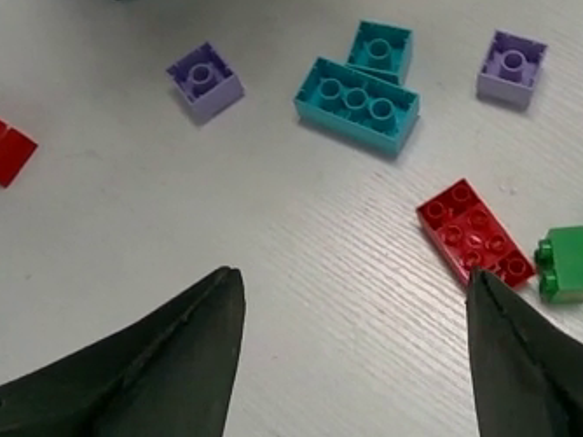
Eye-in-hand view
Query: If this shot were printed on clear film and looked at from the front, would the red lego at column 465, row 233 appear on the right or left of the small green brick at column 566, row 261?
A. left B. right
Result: A
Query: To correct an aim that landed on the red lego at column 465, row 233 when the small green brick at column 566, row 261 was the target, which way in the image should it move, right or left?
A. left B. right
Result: B
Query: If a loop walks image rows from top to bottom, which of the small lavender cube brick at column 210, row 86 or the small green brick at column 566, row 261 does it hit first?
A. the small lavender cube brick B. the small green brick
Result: A
